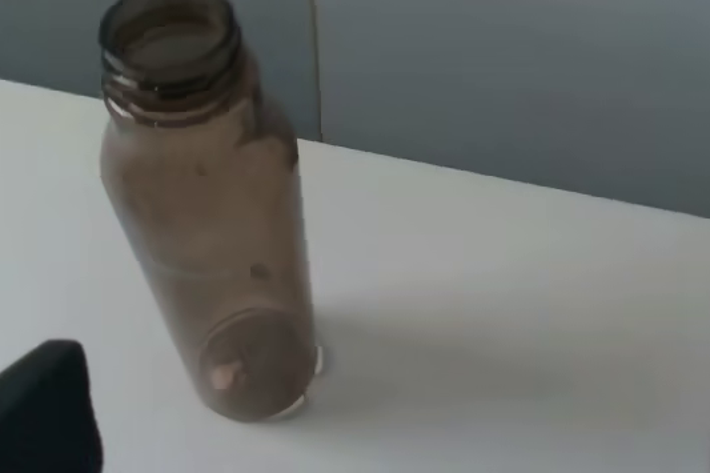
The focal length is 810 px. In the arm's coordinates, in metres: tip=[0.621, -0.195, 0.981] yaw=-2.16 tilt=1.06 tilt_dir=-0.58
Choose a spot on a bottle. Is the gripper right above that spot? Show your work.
Bottle: pixel (199, 157)
Spot straight below the gripper: below the picture
Offset right in the picture ≈ -0.058 m
Offset up in the picture ≈ 0.110 m
Picture right, in the arm's axes = (cos(yaw), sin(yaw)) = (cos(-2.16), sin(-2.16)) = (-0.556, -0.831)
Picture up, in the arm's axes = (-sin(yaw), cos(yaw)) = (0.831, -0.556)
Move = offset right × picture right + offset up × picture up = -0.058 × (-0.556, -0.831) + 0.110 × (0.831, -0.556) = (0.124, -0.013) m
New position = tip + move = (0.621, -0.195) + (0.124, -0.013) = (0.745, -0.208) m
Length of the move = √(0.124² + (-0.013)²) = 0.125 m
Lined up (within 0.02 m)? 0.125 ≥ 0.02, so no
